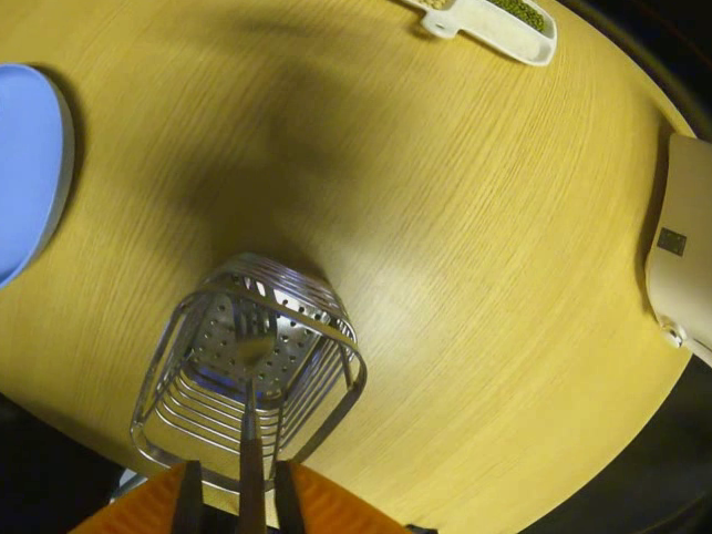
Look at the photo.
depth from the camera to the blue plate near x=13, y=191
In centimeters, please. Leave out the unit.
16.3
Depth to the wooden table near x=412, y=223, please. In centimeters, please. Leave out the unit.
21.6
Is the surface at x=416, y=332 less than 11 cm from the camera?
No.
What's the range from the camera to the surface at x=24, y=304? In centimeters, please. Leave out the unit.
18.5
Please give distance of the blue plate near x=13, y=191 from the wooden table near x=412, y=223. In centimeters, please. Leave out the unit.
26.7
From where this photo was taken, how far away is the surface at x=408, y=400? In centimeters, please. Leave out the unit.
23.9
